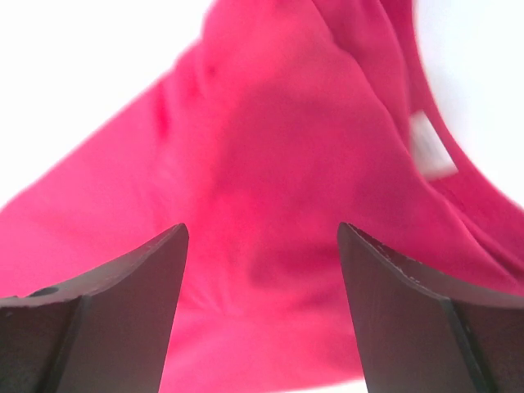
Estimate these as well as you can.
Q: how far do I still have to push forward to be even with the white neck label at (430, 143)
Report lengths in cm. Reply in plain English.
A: Ignoring sideways offset, the white neck label at (430, 143) is ahead of the fingertips along the approach axis by 3.5 cm.
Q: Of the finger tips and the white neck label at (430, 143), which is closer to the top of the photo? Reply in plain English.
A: The white neck label at (430, 143) is closer to the top edge than the finger tips.
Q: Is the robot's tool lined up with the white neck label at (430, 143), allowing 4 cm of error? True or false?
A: False.
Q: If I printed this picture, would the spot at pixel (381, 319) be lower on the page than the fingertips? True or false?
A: True.
